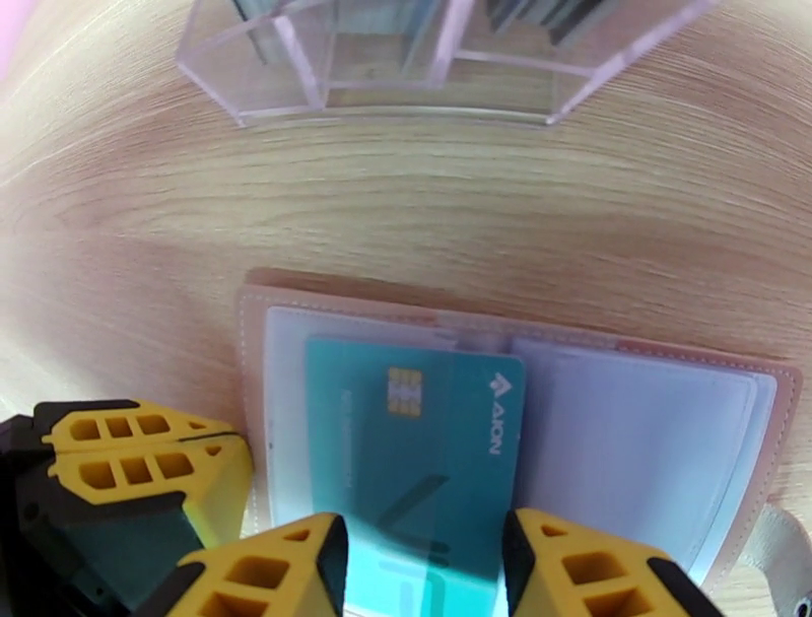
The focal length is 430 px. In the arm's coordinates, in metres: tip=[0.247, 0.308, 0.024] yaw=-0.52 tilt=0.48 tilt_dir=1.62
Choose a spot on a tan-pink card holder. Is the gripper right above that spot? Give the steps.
Tan-pink card holder: pixel (253, 304)
Spot straight below the gripper: (440, 509)
Gap right in the image ≈ -0.057 m
Gap up in the image ≈ 0.051 m
Image right, in the arm's axes = (cos(yaw), sin(yaw)) = (cos(-0.52), sin(-0.52)) = (0.868, -0.497)
Image up, in the arm's axes = (-sin(yaw), cos(yaw)) = (0.497, 0.868)
Move = gap right × image right + gap up × image up = -0.057 × (0.868, -0.497) + 0.051 × (0.497, 0.868) = (-0.024, 0.073) m
New position = tip + move = (0.247, 0.308) + (-0.024, 0.073) = (0.223, 0.381) m
Length of the move = √((-0.024)² + 0.073²) = 0.077 m
Lined up (within 0.02 m)? 0.077 ≥ 0.02, so no
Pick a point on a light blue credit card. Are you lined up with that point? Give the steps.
Light blue credit card: pixel (407, 446)
Spot straight below the gripper: (440, 509)
Gap right in the image ≈ -0.007 m
Gap up in the image ≈ 0.017 m
Image right, in the arm's axes = (cos(yaw), sin(yaw)) = (cos(-0.52), sin(-0.52)) = (0.868, -0.497)
Image up, in the arm's axes = (-sin(yaw), cos(yaw)) = (0.497, 0.868)
Move = gap right × image right + gap up × image up = -0.007 × (0.868, -0.497) + 0.017 × (0.497, 0.868) = (0.002, 0.018) m
New position = tip + move = (0.247, 0.308) + (0.002, 0.018) = (0.249, 0.326) m
Length of the move = √(0.002² + 0.018²) = 0.018 m
Lined up (within 0.02 m)? 0.018 < 0.02, so yes
